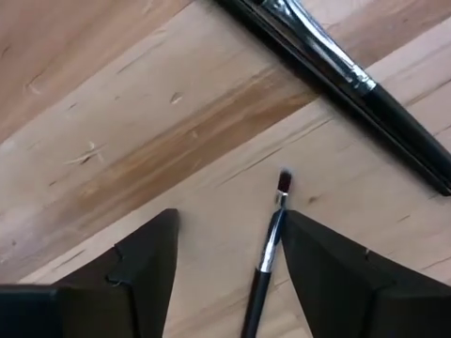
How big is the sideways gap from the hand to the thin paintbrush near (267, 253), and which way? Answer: Right by 0.5 in.
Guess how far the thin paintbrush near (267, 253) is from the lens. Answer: 4.3 in.
